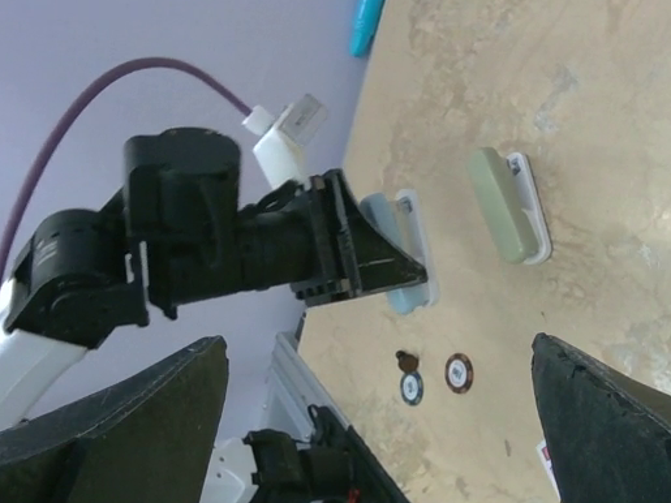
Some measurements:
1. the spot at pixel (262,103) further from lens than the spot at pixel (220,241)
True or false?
true
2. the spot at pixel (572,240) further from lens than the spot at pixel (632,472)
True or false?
true
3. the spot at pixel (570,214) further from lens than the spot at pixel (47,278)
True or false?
true
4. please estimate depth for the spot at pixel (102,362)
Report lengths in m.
about 0.837 m
